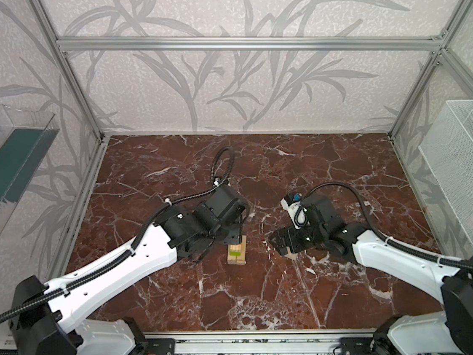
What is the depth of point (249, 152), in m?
1.184
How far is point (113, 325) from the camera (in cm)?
60.7
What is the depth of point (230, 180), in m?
1.095
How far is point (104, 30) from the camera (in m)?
0.950
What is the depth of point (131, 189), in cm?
107.7
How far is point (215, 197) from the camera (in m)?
0.569
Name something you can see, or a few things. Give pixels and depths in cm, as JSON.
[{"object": "plain wooden block", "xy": [232, 259], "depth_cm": 88.4}]
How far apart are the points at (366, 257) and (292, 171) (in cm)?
55.0
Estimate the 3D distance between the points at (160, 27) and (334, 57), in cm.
57.2
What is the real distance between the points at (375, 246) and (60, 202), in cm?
95.2
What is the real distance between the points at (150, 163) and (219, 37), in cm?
50.9
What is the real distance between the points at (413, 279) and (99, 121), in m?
1.148
